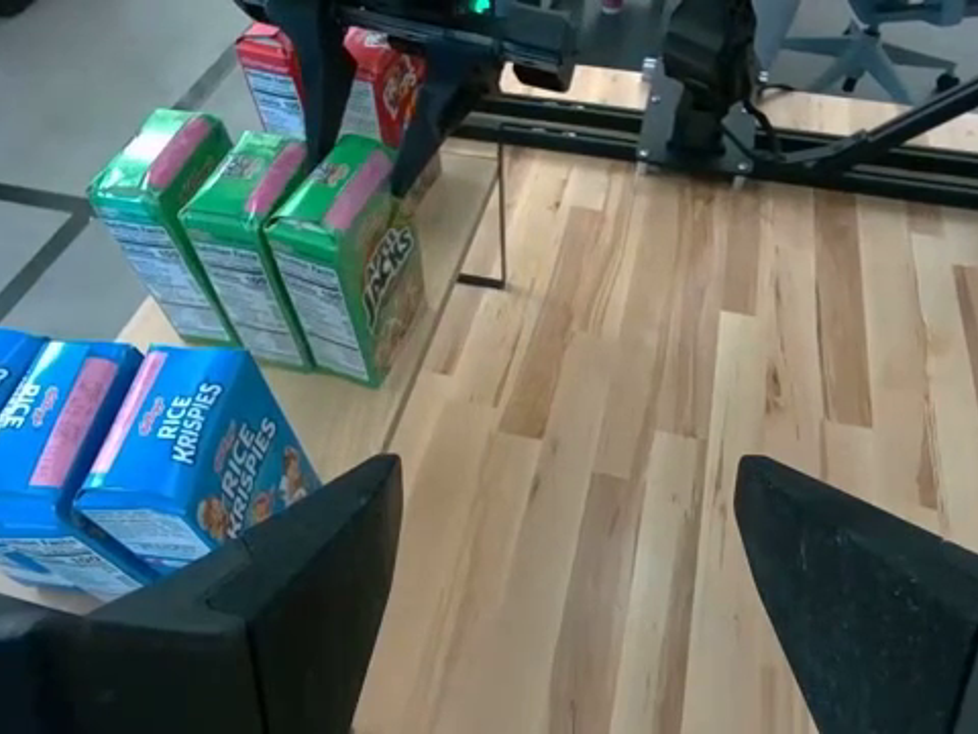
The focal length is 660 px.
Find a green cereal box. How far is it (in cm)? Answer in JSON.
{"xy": [143, 184], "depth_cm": 32.3}
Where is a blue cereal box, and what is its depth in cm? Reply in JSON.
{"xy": [202, 465], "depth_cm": 23.8}
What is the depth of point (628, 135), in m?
0.765
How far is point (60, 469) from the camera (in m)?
0.230
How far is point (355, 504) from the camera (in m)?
0.084
